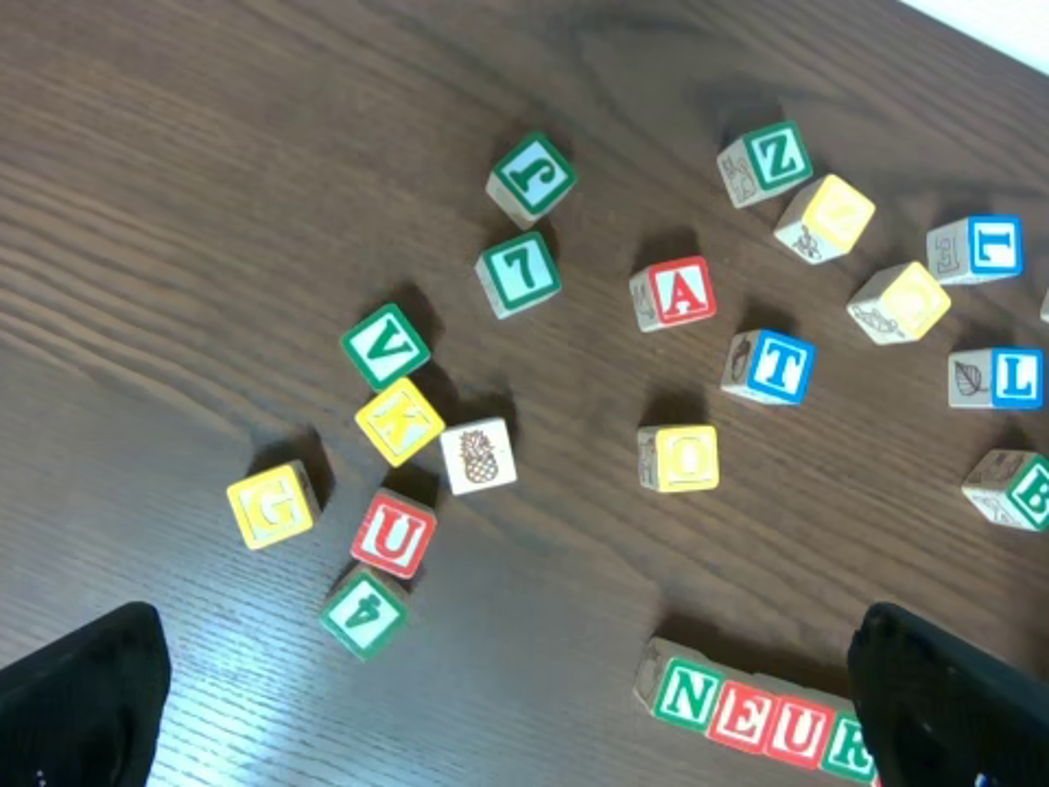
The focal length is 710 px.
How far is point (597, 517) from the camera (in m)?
0.36
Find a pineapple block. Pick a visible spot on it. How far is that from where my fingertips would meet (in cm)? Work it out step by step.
Where the fingertips would meet: at (496, 646), depth ≈ 9.5 cm
Pineapple block: at (479, 455), depth ≈ 32.5 cm
Ahead = object depth − fingertip depth = 32.5 − 9.5 = 23.0 cm
Right of the fingertips ≈ -1.0 cm
Down from the fingertips ≈ -0.6 cm
Straight-line distance = √(ahead² + right² + down²) = √(23.0² + (-1.0)² + (-0.6)²) = 23.0 cm
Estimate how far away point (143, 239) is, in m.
0.34
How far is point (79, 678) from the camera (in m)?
0.08
